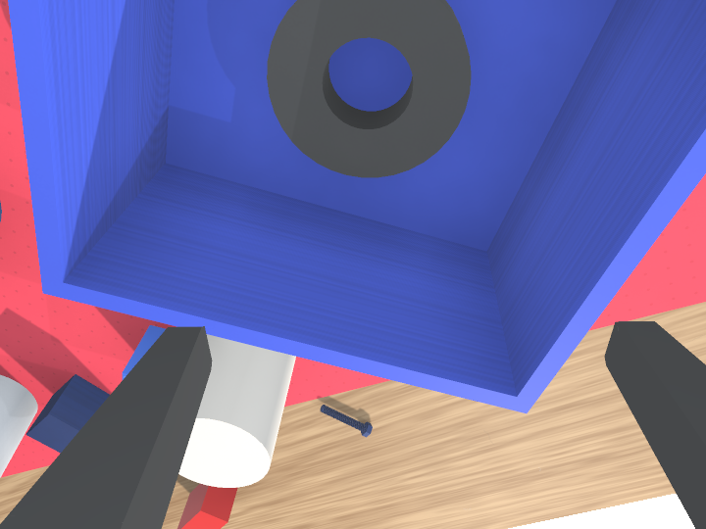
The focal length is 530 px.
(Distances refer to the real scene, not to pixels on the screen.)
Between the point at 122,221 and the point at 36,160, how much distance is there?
2.21 inches

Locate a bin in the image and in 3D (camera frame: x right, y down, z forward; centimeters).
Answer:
[336,255], at (-0.6, -0.4, 21.3)

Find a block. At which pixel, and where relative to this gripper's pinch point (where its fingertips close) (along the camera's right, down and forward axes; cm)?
(208, 507), offset (-11.0, 14.8, 24.4)

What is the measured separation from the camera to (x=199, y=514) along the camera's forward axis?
35.8cm

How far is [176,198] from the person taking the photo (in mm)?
214

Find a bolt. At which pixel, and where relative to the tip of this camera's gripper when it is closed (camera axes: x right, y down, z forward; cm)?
(348, 420), offset (-1.5, 7.9, 21.2)

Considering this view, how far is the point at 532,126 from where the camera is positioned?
20.9 centimetres

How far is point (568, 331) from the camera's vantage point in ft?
0.518

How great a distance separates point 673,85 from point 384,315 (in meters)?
0.110

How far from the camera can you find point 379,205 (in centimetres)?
23.6

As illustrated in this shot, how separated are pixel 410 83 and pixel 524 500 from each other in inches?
11.89

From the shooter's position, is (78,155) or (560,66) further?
(560,66)

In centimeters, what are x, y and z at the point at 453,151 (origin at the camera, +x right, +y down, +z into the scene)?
(4.1, -4.7, 21.8)

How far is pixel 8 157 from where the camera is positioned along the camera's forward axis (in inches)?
9.51

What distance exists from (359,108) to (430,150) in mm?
35

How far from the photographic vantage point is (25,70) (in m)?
0.125

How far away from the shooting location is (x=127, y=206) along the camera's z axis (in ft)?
0.662

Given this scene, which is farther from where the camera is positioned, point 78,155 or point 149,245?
point 149,245

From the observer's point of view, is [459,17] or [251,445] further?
[251,445]

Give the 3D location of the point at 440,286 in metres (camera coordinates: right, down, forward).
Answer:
(0.035, 0.009, 0.214)

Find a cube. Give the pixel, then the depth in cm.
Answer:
(67,412), 31.1 cm

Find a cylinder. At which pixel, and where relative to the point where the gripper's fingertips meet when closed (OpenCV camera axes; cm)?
[237, 414], offset (-5.8, 4.4, 9.8)
